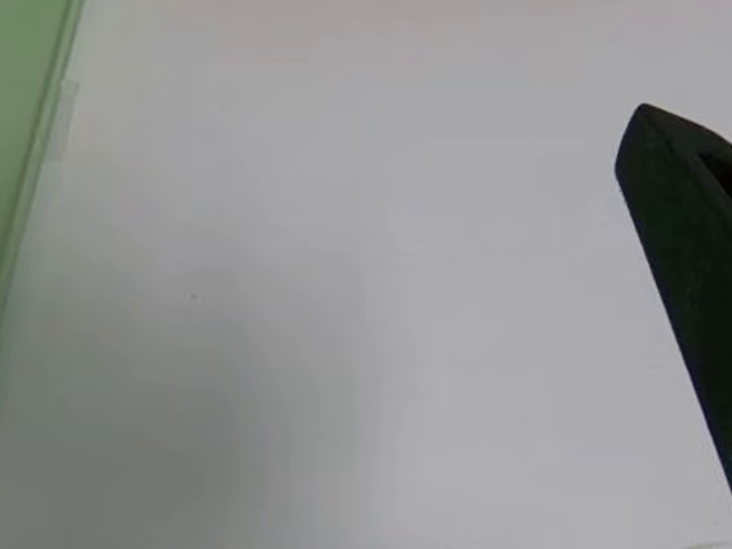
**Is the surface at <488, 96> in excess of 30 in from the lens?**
No

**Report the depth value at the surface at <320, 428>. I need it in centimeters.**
30.9 cm

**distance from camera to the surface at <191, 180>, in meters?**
0.334 m

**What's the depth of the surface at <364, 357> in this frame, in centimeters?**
31.8 cm

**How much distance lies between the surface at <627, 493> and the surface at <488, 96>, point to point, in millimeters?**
129 mm

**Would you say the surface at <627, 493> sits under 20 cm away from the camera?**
No

